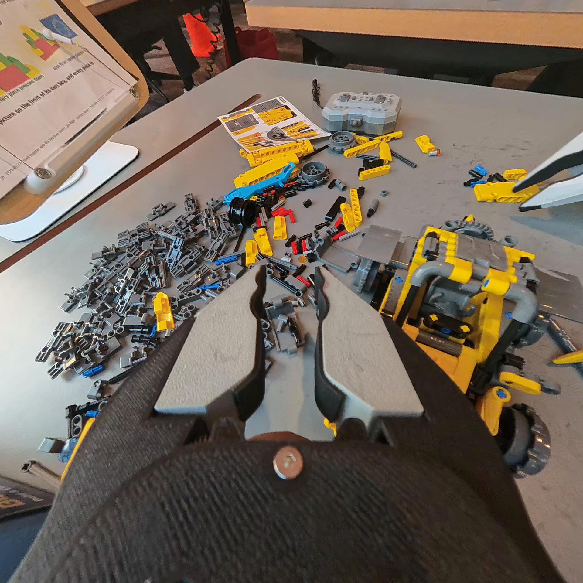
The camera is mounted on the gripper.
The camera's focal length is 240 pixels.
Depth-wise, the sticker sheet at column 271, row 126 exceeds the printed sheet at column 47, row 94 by 12.6 cm.
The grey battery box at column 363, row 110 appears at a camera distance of 33.4 cm.
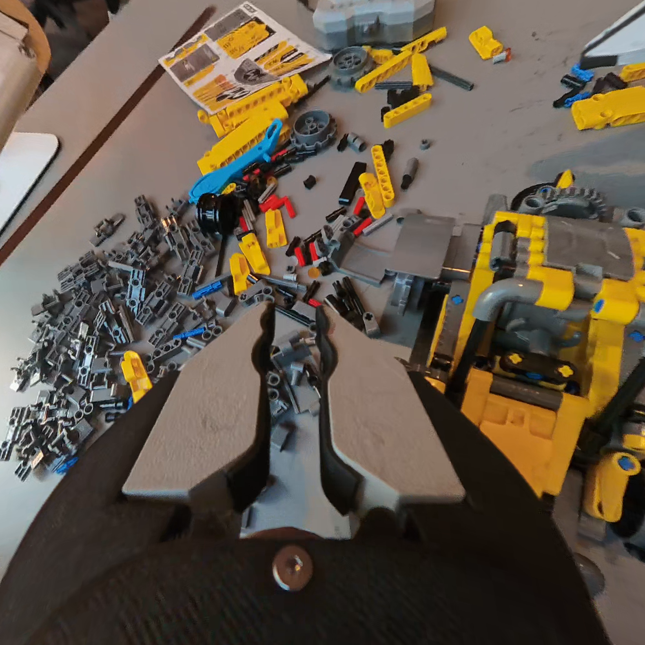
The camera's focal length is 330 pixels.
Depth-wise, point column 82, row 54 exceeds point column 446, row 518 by 37.8 cm.
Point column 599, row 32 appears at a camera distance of 28.2 cm.
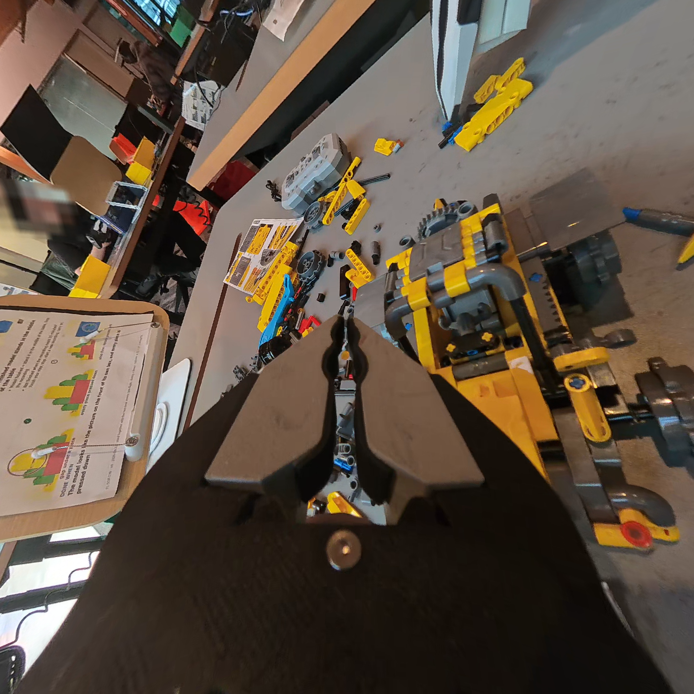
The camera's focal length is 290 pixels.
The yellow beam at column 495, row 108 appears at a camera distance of 23.5 cm.
